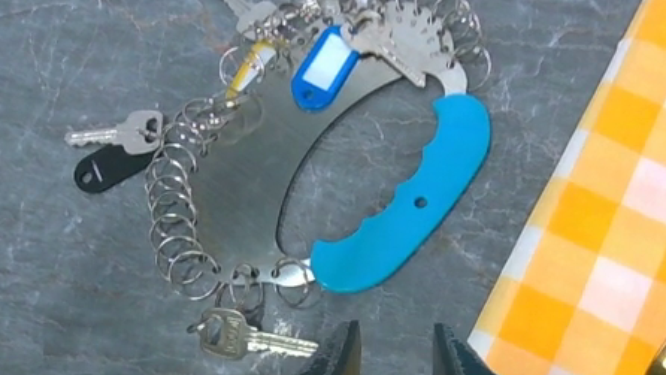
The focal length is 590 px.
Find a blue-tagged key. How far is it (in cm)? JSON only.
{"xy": [324, 70], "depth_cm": 29.4}
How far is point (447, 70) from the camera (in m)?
0.291
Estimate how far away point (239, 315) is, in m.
0.266
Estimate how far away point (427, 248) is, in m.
0.268
